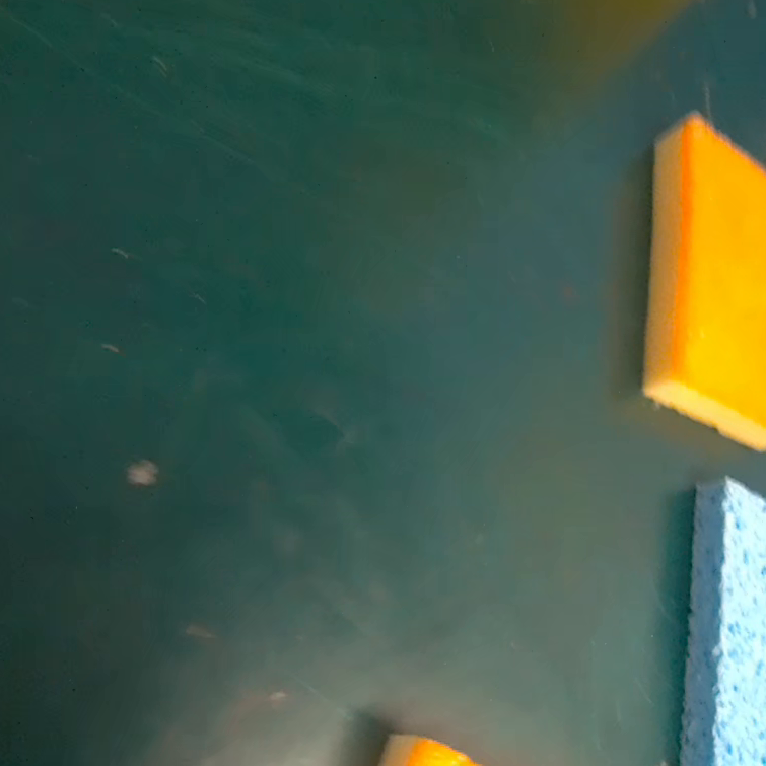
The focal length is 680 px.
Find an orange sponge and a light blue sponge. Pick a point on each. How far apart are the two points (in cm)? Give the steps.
Orange sponge: at (722, 318), depth ~ 25.9 cm
Light blue sponge: at (763, 745), depth ~ 23.4 cm
Difference in the image plane ~ 14.1 cm
Depth difference = 25.9 - 23.4 = 2.5 cm
Total distance = sqrt(difference in the image plane**2 + depth difference**2) = sqrt(14.1**2 + 2.5**2) = 14.3 cm
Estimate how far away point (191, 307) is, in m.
0.181
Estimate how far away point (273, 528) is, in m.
0.180
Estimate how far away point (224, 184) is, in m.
0.192
